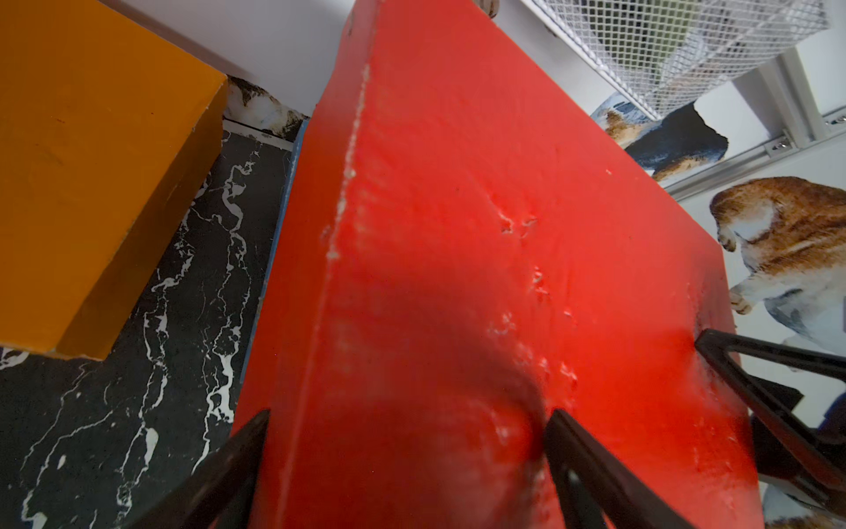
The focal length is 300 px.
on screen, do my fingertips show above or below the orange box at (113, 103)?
Below
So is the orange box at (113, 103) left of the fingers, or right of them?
left
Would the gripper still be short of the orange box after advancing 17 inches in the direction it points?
Nope
